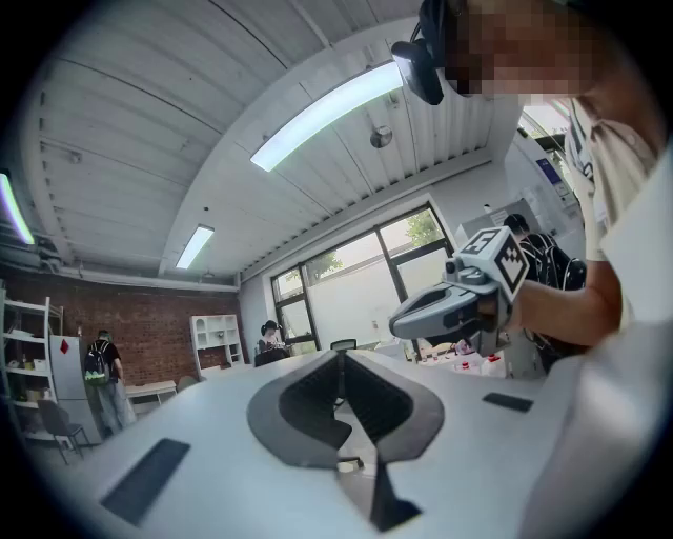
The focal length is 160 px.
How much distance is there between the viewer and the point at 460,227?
146.0cm

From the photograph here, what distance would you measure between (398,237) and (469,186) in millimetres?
1329

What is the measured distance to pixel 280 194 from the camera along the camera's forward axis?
5.872 feet

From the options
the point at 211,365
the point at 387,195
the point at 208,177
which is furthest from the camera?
the point at 211,365

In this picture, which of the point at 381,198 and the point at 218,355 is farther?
the point at 218,355

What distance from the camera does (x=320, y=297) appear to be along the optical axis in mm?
3009

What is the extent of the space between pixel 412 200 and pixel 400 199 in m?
0.19

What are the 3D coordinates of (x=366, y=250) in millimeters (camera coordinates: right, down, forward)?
(484, -341, 2695)

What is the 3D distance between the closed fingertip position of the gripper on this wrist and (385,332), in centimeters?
195.1

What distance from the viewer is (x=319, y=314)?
9.744 ft

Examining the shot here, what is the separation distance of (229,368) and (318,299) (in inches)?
97.36

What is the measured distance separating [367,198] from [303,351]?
311.9 centimetres

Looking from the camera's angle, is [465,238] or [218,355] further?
[218,355]

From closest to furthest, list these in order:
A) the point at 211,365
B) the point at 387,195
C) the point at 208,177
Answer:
1. the point at 208,177
2. the point at 387,195
3. the point at 211,365

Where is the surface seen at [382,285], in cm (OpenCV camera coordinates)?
(70.7, 26.1, 249.8)

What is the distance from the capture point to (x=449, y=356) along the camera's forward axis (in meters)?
1.67

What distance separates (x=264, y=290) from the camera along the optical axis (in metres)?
3.31

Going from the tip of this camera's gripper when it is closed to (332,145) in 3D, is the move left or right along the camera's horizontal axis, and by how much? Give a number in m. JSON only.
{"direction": "left", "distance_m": 0.066}

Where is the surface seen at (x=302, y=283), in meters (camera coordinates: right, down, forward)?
(-0.738, 0.286, 3.171)

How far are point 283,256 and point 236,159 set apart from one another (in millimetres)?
1968

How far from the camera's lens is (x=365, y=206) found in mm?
2290

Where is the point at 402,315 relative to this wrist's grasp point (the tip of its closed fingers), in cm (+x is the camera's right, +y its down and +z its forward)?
(6.5, -0.1, 6.0)

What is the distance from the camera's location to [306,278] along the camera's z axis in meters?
3.20

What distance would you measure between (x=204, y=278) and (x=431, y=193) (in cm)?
479.5

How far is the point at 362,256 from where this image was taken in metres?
2.72

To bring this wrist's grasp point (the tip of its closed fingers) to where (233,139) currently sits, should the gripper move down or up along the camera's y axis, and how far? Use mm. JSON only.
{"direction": "up", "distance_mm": 1063}

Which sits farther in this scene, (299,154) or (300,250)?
(300,250)
